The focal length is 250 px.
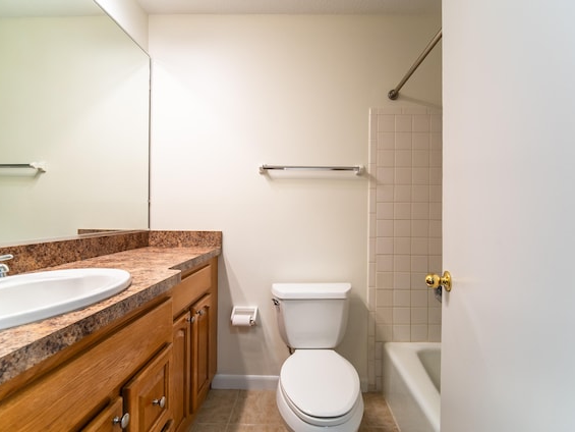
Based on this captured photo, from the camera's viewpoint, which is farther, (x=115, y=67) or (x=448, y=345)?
(x=115, y=67)

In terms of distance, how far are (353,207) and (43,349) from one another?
1.48 m

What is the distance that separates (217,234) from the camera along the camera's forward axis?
5.36 feet

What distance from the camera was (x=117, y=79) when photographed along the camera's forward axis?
1.49 meters

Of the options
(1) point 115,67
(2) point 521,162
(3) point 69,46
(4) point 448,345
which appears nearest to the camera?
(2) point 521,162

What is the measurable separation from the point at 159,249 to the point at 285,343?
0.99 metres

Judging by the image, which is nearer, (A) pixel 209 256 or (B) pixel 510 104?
(B) pixel 510 104

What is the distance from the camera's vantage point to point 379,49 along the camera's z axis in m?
1.61

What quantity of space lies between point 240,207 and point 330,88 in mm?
984

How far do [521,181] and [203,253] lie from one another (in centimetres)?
135

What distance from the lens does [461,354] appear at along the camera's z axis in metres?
0.67

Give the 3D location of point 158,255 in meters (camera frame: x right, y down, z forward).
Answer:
(-0.69, 0.21, 1.36)

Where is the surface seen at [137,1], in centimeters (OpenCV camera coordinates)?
(-93, -134, 157)

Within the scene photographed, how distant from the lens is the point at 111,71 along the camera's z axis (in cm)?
145

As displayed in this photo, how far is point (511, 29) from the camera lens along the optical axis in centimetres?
52

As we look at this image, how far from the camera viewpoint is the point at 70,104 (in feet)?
4.06

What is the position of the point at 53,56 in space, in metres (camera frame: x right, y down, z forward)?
(-1.06, -0.72, 1.16)

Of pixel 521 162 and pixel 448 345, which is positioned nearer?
pixel 521 162

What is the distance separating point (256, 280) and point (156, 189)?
2.96 feet

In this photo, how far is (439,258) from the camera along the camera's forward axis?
1.59m

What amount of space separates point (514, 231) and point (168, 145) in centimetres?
179

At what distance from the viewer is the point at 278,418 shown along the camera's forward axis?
138 centimetres

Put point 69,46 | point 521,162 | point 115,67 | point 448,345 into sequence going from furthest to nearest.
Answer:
point 115,67, point 69,46, point 448,345, point 521,162
